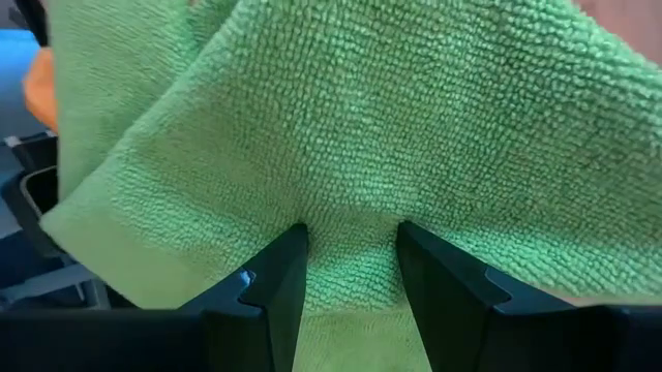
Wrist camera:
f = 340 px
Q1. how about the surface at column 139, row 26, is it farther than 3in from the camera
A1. yes

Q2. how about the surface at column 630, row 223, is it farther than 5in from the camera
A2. no

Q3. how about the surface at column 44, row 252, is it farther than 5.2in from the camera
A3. yes

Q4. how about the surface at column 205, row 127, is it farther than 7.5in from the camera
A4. no

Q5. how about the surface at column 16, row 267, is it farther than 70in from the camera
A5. no

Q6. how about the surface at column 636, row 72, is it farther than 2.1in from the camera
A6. yes

